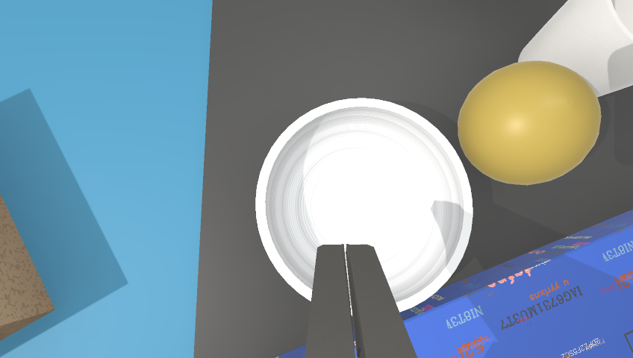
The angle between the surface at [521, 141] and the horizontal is 50°.
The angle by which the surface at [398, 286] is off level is 54°.
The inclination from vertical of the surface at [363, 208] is 90°.
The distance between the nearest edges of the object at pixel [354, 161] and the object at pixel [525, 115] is 0.6 cm.
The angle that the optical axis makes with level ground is 79°.
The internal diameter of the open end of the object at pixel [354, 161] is 8.9 cm.
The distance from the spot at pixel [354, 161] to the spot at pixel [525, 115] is 7.8 cm.
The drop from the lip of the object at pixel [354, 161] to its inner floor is 2.3 cm.
